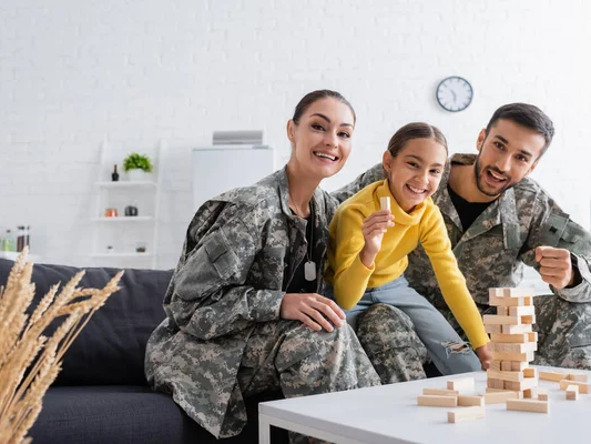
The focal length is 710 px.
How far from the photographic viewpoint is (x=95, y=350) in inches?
82.6

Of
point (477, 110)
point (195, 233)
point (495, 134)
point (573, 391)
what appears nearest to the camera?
point (573, 391)

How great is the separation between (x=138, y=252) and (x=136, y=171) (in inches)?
27.9

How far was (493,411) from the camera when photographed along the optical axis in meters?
1.29

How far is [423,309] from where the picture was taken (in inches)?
87.8

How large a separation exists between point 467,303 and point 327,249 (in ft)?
1.44

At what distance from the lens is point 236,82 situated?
6.16 m

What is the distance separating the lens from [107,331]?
215cm

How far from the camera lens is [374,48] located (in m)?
6.13

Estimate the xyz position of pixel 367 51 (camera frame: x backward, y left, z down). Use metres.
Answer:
(-6.13, -0.62, -1.47)

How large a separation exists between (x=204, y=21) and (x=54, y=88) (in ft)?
4.75

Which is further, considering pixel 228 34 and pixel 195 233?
pixel 228 34

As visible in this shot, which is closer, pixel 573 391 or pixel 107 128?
pixel 573 391

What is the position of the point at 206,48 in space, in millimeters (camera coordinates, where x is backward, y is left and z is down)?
(-6226, 774, -1516)

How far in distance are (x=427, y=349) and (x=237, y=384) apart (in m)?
0.63

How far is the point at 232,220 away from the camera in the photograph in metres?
1.92

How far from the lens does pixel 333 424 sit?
1203 mm

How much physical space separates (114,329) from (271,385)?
56 cm

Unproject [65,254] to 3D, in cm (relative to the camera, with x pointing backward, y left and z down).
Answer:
(-620, 199, 28)

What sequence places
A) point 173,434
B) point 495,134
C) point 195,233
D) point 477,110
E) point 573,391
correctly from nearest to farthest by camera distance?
1. point 573,391
2. point 173,434
3. point 195,233
4. point 495,134
5. point 477,110

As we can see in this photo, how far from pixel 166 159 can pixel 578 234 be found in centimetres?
435

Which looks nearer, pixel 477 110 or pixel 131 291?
pixel 131 291

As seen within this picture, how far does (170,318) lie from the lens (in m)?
1.98
